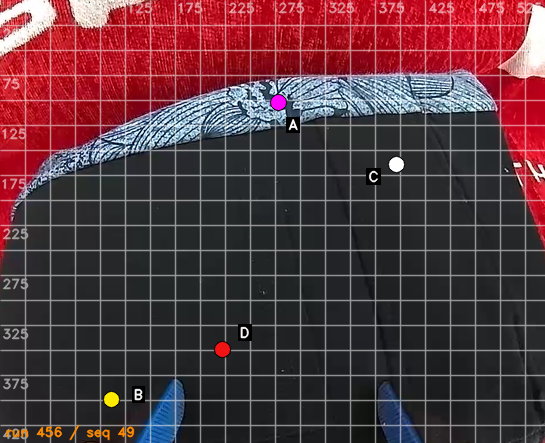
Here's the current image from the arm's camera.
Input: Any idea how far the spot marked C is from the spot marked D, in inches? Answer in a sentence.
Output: In the real scene, the spot marked C and the spot marked D are separated by 4.6 inches, point to point.
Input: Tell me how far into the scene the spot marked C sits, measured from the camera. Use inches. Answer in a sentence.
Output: In this image, the depth of the spot marked C is roughly 6.4 inches.
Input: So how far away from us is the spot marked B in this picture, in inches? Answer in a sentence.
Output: Looking through the camera, the spot marked B is about 4.2 inches away.
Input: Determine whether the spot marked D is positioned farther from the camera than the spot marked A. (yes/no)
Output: No
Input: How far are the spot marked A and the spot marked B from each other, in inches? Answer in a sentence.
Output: The direct distance between the spot marked A and the spot marked B works out to 6.1 inches.
